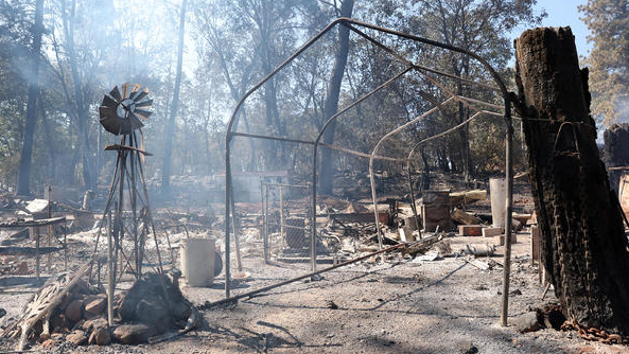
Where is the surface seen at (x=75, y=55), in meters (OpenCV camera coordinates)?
(-18.34, -9.34, 32.23)

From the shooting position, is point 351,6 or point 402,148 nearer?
point 351,6

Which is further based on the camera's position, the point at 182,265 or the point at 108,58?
the point at 108,58

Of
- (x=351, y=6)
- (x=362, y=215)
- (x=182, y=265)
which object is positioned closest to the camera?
(x=182, y=265)

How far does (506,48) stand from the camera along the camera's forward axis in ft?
89.8

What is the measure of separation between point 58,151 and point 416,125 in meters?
40.1

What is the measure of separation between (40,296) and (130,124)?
2.56 m

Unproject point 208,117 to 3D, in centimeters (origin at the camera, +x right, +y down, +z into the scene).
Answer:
(-1364, -771, 5379)

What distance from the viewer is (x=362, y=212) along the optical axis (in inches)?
582

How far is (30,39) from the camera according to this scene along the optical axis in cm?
2894

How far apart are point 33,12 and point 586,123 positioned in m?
34.1

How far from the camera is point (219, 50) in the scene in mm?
37741

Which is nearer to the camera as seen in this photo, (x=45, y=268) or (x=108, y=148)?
(x=108, y=148)

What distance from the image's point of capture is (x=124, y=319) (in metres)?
5.09

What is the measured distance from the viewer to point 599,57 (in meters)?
37.2

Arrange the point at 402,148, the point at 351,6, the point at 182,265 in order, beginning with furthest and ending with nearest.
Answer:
1. the point at 402,148
2. the point at 351,6
3. the point at 182,265

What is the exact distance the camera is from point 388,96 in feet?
103

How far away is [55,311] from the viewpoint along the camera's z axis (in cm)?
518

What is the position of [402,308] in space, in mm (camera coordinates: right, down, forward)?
(1217, 1825, 5745)

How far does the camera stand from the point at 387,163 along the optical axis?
33.5 m

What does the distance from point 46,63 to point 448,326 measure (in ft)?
128

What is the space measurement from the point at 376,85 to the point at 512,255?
23500mm

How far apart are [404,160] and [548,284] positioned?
17.6ft
